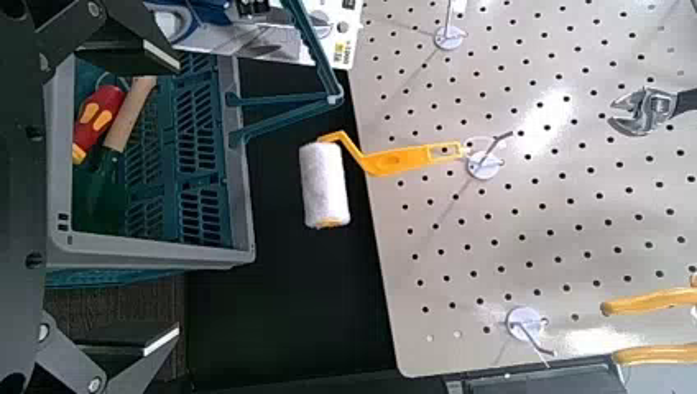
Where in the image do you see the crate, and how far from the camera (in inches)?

(156, 181), 14.7 inches

